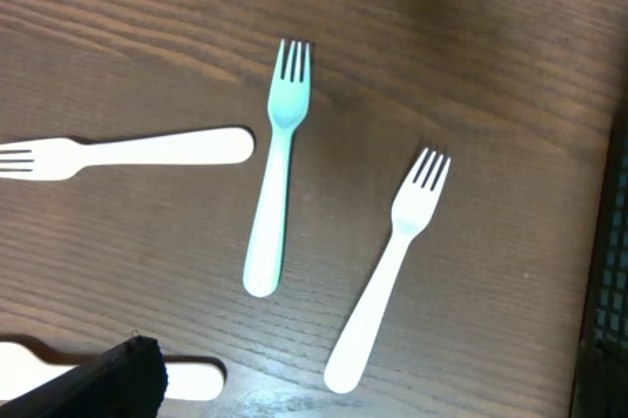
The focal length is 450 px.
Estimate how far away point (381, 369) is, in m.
0.283
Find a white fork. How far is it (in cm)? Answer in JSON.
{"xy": [47, 160], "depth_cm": 27.8}
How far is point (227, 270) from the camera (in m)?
0.281
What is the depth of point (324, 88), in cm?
29.1
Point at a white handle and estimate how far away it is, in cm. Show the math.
Position in the image: (345, 366)
Opposite edges: (333, 391), (410, 237)
Size in pixels = √((410 - 333)² + (391 - 237)²) = 172 px
Real size ≈ 10.8 cm
Distance = focal length × real size / size in pixels = 450 × 10.8 / 172 = 28.3 cm
